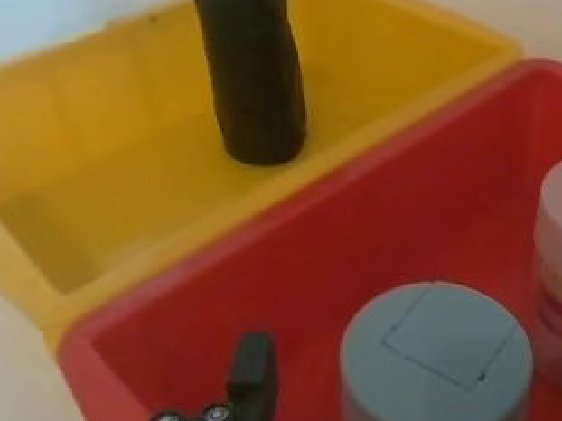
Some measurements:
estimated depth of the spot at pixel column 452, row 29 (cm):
35.0
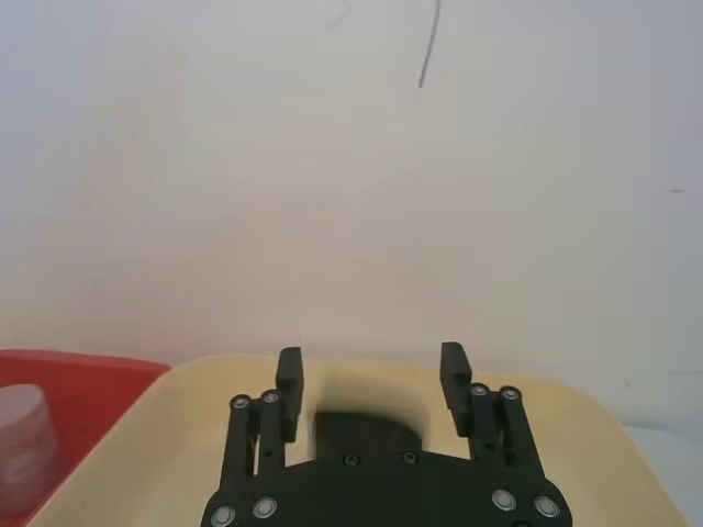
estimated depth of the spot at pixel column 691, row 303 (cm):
35.1
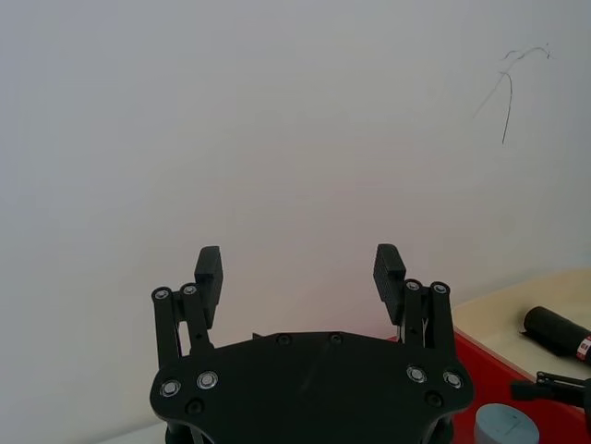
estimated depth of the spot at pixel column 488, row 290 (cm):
65.6
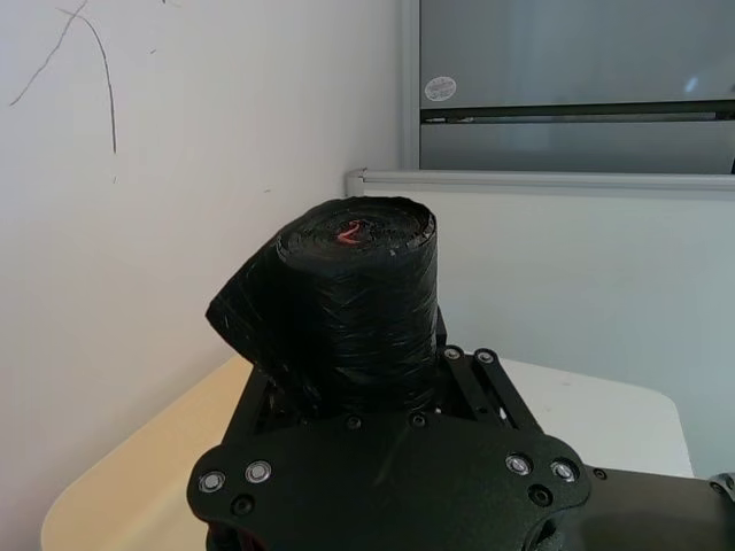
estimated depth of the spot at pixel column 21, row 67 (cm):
31.4
